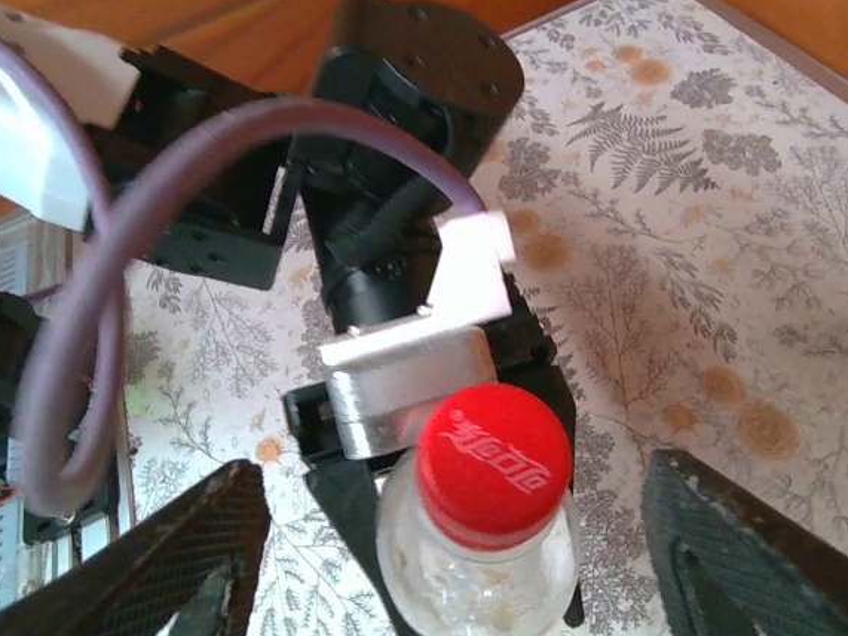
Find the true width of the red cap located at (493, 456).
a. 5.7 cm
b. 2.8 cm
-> b
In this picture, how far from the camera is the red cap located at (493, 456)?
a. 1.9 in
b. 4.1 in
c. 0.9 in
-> b
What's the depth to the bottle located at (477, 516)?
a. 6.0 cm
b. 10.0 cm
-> b
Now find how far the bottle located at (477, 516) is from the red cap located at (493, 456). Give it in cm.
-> 1.1 cm.
